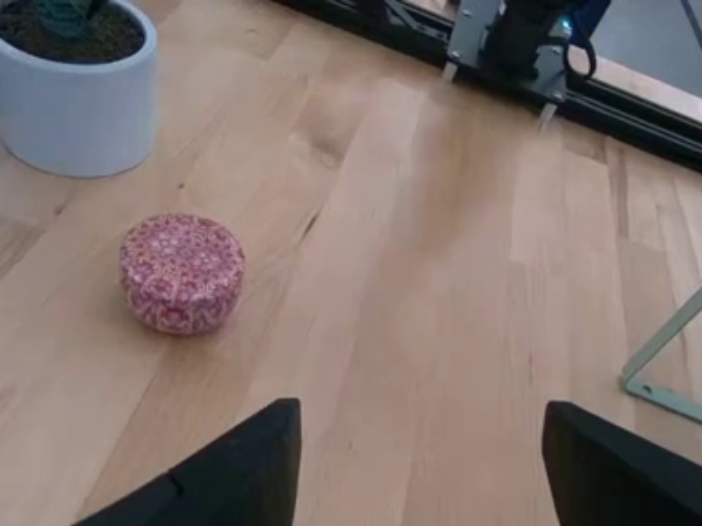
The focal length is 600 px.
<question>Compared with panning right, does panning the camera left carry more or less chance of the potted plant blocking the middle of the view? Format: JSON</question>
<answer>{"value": "more"}</answer>
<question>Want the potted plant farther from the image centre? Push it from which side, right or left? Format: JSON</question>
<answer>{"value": "right"}</answer>
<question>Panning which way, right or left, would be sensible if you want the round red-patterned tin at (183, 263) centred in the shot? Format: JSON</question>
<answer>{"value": "left"}</answer>
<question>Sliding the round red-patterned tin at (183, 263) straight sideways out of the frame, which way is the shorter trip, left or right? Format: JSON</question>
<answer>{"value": "left"}</answer>
